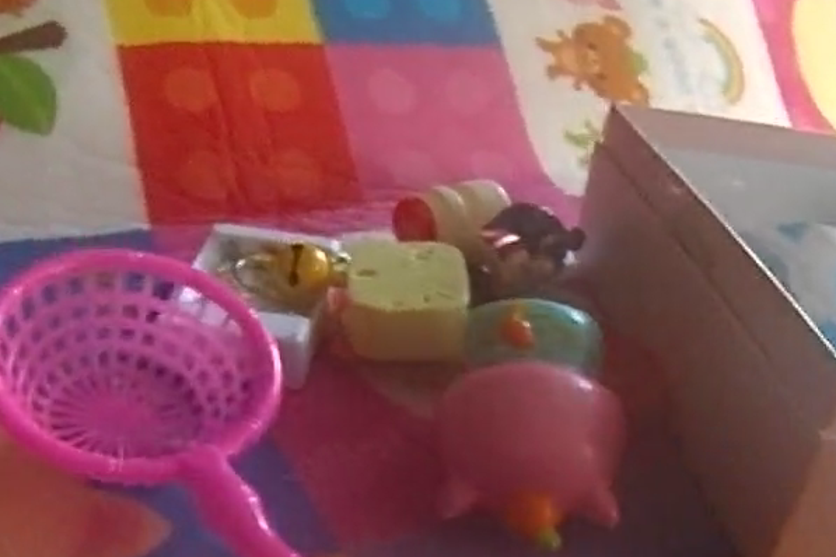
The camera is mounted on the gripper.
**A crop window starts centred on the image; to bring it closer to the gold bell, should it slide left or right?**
left

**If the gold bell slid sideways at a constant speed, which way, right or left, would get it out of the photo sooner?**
left

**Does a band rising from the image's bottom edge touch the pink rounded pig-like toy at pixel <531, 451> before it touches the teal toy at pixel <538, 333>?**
yes

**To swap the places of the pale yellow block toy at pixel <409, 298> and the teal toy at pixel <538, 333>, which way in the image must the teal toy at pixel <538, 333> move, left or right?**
left

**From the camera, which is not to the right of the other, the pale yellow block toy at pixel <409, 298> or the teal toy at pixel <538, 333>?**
the pale yellow block toy

